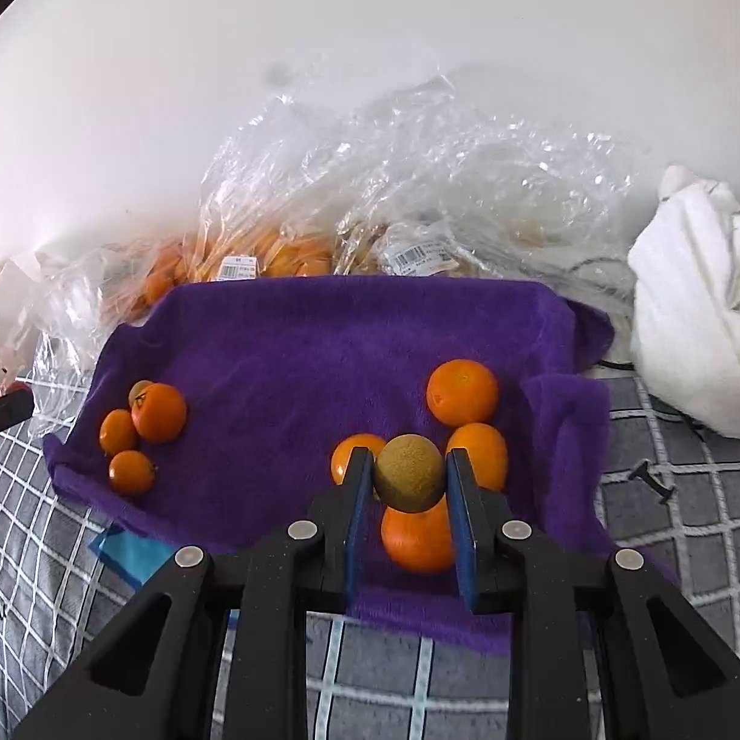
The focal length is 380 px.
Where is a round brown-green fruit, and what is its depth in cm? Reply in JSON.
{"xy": [410, 471], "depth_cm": 10.8}
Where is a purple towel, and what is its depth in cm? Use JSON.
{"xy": [311, 346], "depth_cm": 27.0}
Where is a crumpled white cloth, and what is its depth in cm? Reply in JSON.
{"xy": [712, 315], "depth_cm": 16.1}
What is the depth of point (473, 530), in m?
0.079
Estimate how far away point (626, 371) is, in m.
0.224
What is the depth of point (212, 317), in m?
0.292
